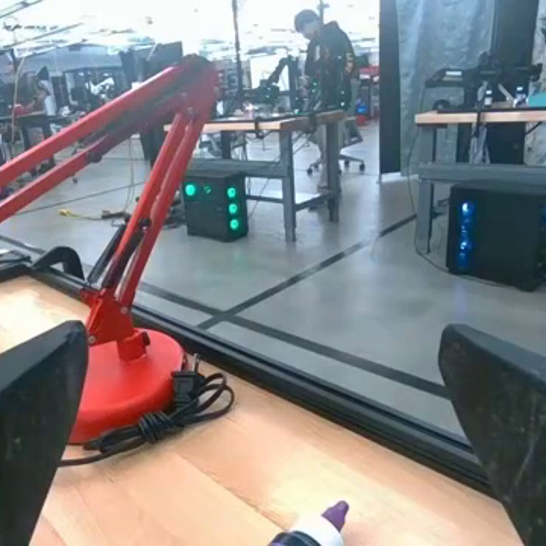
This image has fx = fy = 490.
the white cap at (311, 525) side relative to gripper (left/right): right
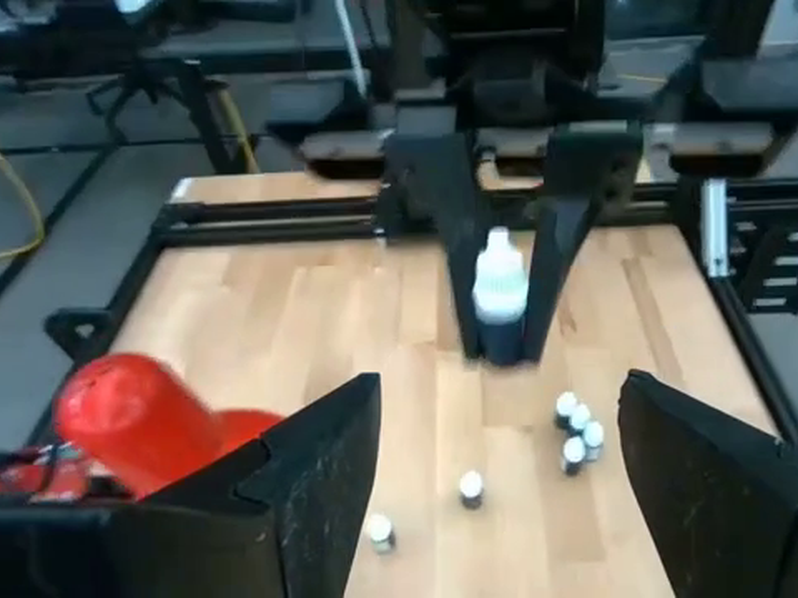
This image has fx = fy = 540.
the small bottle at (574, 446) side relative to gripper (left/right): right
